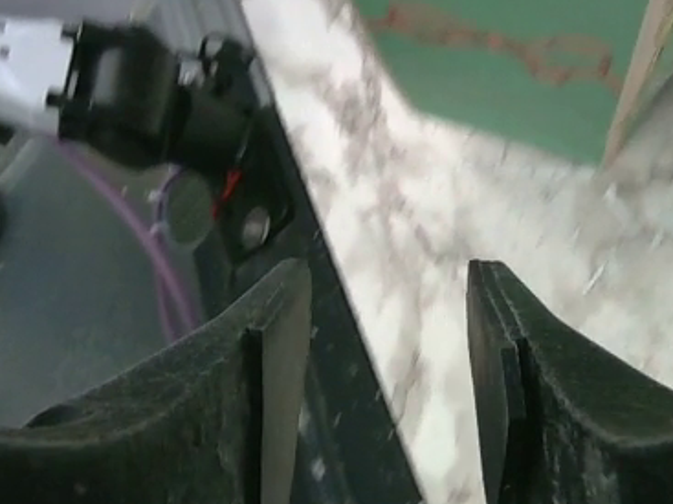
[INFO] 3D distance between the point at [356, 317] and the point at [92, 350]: 0.325 m.
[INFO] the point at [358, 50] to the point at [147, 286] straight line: 0.278 m.
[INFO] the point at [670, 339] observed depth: 0.317 m.
